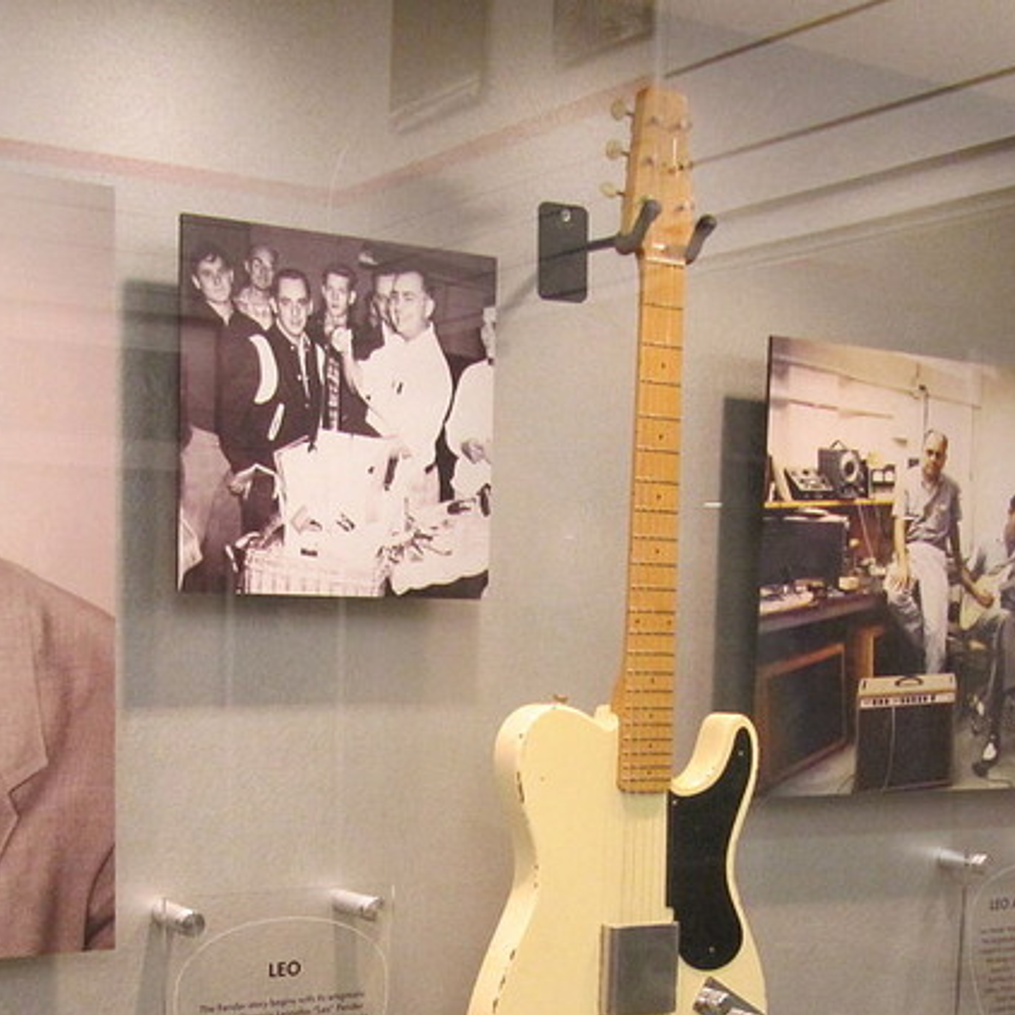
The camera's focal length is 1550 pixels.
Input: From where the camera stands, is the black and white group photograph at pixel (333,417) or point (994,778) closer?
Output: black and white group photograph at pixel (333,417)
Input: Looking at this photo, what's the depth of point (984,66) (feet)?
Output: 5.5
Input: How far from the camera would you say point (876,111) is (feet)?
Output: 5.7
